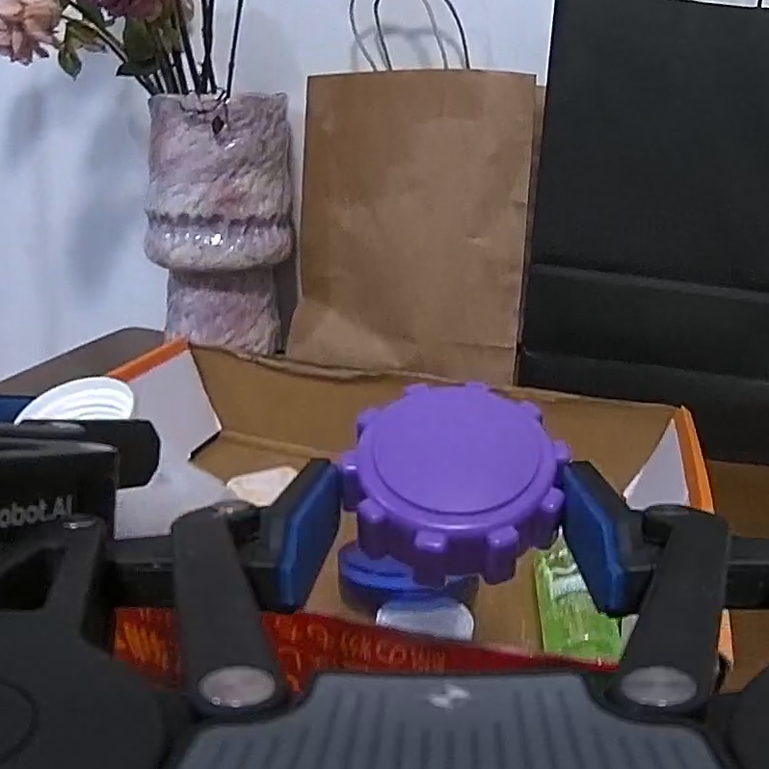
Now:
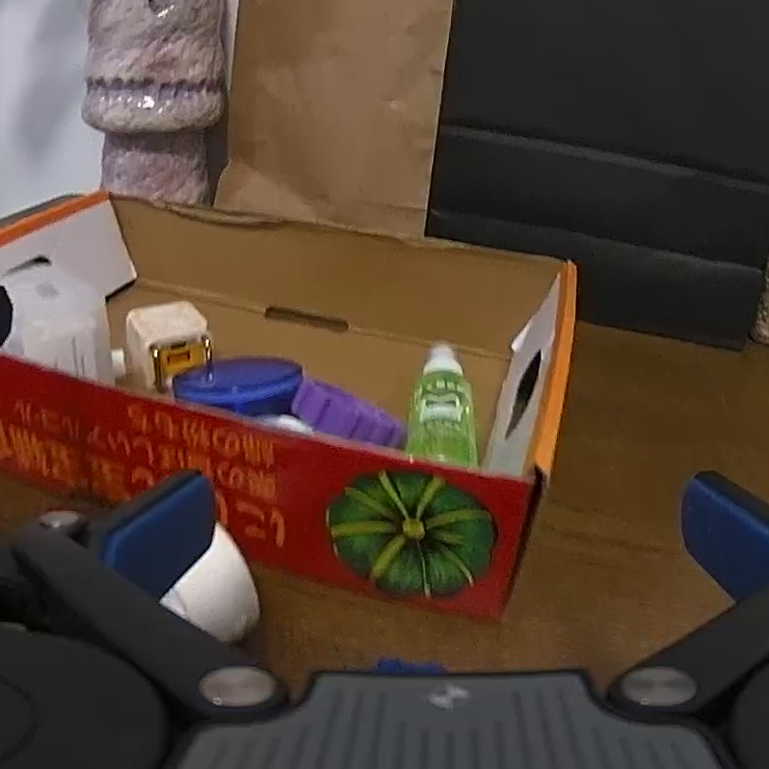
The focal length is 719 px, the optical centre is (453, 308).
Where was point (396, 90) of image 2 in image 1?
[478, 224]
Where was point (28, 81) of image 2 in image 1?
[80, 207]
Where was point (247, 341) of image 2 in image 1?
hidden
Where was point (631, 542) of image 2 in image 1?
out of view
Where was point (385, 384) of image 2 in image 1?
hidden
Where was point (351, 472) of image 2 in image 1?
hidden
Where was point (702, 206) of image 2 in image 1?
out of view
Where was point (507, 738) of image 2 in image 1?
on the gripper
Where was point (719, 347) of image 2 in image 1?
out of view
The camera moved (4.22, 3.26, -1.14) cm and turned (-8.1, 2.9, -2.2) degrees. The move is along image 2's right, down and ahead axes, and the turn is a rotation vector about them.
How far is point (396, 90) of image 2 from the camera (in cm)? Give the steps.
Same point in image 1: (478, 224)
Lens distortion: too large to triangulate
Estimated depth ≈ 56.1 cm
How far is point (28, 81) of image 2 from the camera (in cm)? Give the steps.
Same point in image 1: (80, 207)
Lens distortion: too large to triangulate
Estimated depth ≈ 71.6 cm
